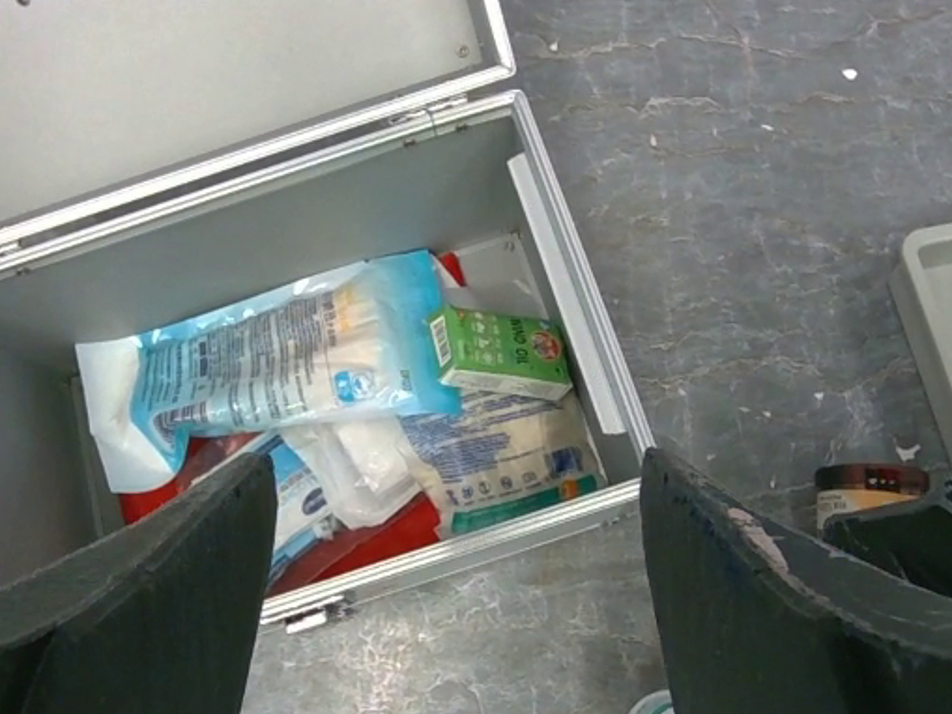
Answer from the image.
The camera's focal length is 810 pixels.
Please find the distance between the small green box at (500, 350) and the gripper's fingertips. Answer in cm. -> It measures 20.3 centimetres.
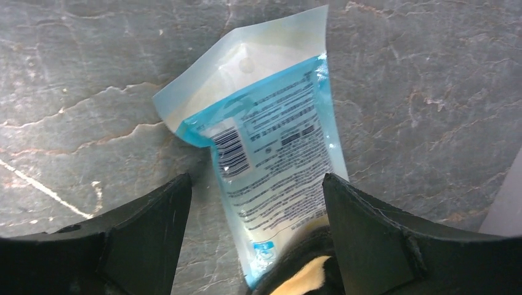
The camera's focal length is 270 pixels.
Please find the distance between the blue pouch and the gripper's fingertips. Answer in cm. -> It measures 4.3 centimetres.
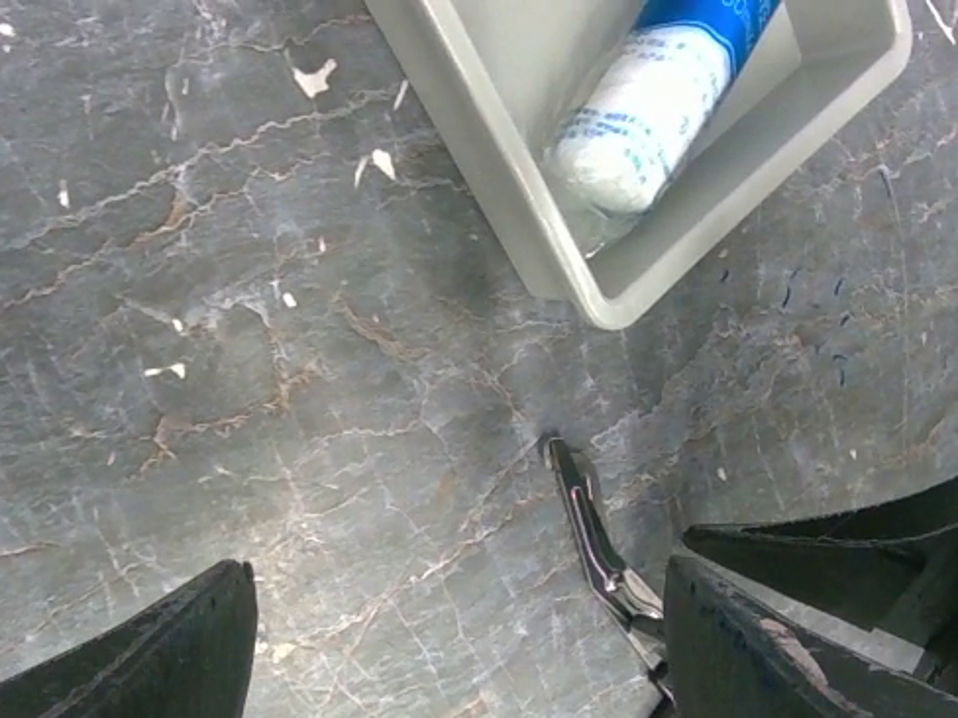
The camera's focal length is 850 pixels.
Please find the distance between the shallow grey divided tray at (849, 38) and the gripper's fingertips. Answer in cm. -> It measures 22.2 centimetres.
